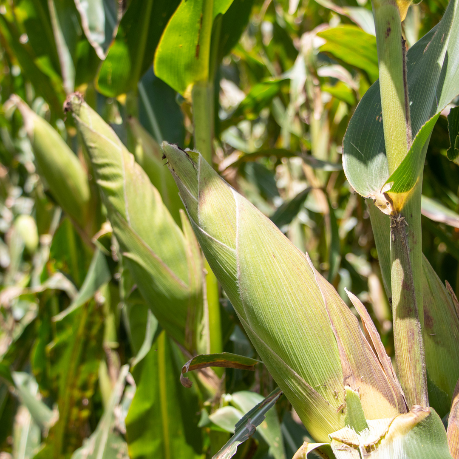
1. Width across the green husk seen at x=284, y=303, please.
Around 61 millimetres across.
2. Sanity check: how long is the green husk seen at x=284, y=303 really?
I'd guess 230 millimetres.
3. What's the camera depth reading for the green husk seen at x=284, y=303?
I'd estimate 362 millimetres.
